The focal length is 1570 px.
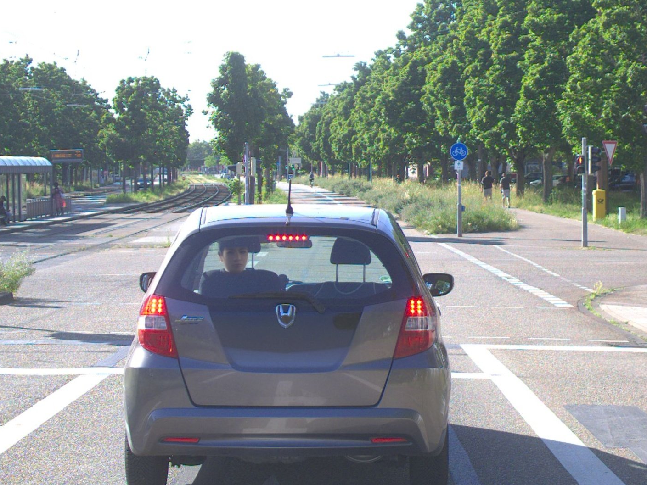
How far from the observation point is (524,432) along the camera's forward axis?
10686 millimetres

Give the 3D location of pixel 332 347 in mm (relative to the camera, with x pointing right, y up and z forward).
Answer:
(42, -510, 7685)

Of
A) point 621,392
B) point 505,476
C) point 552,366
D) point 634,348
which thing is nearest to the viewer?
point 505,476

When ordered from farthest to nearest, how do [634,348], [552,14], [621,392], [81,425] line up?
1. [552,14]
2. [634,348]
3. [621,392]
4. [81,425]

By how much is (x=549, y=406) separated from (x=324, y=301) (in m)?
3.62

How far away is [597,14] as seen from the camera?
220ft

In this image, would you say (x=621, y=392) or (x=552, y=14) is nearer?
(x=621, y=392)

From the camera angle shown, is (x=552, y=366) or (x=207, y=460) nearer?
(x=207, y=460)

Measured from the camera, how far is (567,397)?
12720 millimetres

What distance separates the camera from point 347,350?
773 cm

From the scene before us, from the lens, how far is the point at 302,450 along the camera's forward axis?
25.1 feet

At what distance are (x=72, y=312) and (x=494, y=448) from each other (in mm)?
12512

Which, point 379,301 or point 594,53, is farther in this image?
point 594,53

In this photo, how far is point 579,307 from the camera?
23659 millimetres

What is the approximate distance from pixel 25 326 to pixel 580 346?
6730 millimetres

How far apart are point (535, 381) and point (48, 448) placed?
5.38m

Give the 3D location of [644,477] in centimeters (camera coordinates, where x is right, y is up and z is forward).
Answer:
(183, -133, 892)

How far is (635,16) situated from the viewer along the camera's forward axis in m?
54.9

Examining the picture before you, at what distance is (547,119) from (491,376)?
54.4 metres

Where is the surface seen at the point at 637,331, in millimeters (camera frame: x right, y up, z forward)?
(3932, -1117, 19633)

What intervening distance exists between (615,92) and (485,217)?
21.0 ft

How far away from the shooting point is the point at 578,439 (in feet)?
34.1

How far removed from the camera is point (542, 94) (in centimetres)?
6794
